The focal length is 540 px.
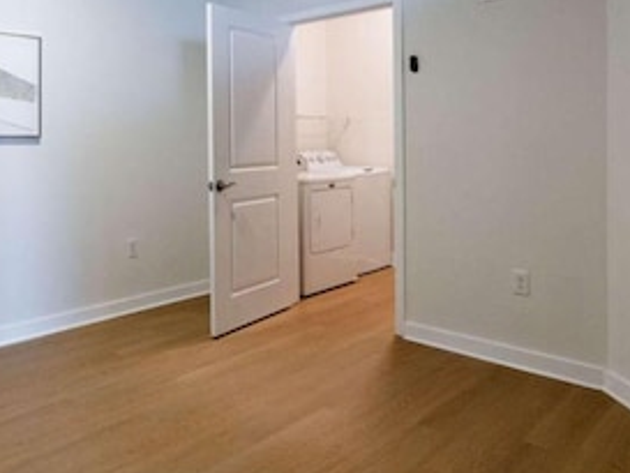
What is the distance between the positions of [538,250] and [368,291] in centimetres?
159

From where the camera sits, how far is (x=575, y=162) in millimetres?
2760

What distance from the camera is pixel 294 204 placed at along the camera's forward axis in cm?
379

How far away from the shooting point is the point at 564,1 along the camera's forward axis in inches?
104

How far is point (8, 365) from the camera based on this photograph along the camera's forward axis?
2690mm

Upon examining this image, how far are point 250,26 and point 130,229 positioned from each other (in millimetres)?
1568

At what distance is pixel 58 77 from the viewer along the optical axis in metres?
2.96

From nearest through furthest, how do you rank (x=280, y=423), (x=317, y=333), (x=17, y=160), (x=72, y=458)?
(x=72, y=458) → (x=280, y=423) → (x=17, y=160) → (x=317, y=333)

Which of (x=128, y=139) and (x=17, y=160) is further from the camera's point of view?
(x=128, y=139)

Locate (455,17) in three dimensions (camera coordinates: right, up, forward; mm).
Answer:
(729, 1198, 2929)

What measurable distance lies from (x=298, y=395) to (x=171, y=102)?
2177 mm

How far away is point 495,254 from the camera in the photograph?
3057 millimetres

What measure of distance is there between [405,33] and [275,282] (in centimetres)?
176

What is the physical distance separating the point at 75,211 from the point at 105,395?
1.25 m

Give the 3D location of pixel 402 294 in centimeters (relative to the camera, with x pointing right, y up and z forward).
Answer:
(45, -29, 336)

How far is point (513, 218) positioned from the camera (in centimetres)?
297

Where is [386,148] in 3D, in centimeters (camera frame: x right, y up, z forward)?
(61, 86, 520)

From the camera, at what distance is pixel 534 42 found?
275 cm

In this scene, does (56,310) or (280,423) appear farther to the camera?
(56,310)

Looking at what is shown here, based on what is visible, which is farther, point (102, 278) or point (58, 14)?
point (102, 278)

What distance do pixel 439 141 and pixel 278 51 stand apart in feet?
4.00

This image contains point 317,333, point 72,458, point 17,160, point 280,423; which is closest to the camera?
point 72,458

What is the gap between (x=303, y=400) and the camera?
2.58m
